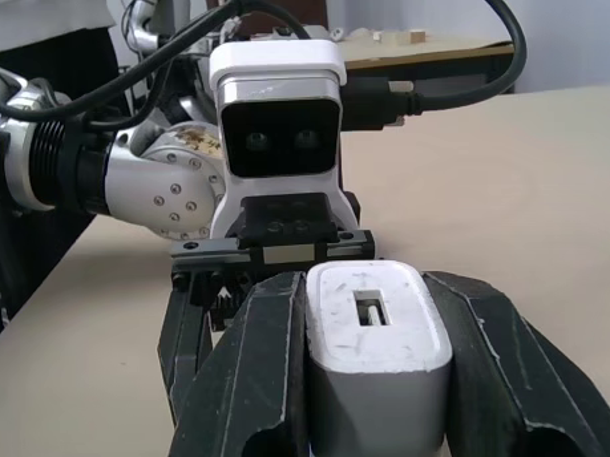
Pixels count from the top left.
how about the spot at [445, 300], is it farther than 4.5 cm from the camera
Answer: yes
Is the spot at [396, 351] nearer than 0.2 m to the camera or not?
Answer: yes
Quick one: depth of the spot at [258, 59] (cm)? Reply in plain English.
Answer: The camera is separated from the spot at [258, 59] by 17.8 cm.
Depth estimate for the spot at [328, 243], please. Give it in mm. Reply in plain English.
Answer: The distance between the lens and the spot at [328, 243] is 192 mm.
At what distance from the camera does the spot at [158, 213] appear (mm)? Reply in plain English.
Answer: Looking through the camera, the spot at [158, 213] is about 282 mm away.
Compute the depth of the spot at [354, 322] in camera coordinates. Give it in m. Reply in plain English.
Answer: The camera is separated from the spot at [354, 322] by 0.080 m.
